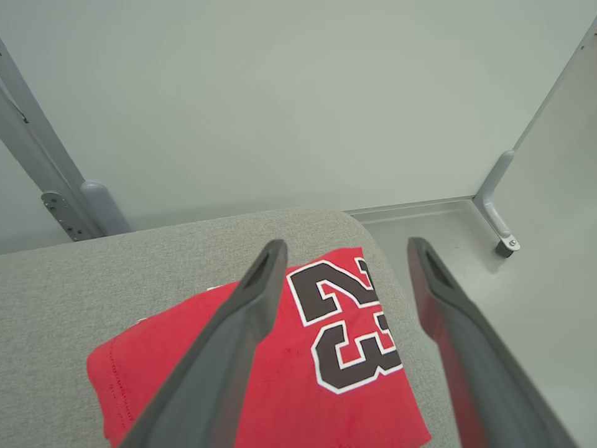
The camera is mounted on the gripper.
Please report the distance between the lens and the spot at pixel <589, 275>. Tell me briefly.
About 30.6 in.
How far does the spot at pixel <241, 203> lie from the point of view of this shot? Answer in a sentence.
The depth is 27.7 in.
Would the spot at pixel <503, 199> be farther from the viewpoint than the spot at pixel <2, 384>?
yes
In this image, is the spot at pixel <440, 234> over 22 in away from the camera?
yes
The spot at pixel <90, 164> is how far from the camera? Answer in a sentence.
Its depth is about 22.5 in.
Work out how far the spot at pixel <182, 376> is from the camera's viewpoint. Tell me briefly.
Roughly 2.5 in from the viewpoint.
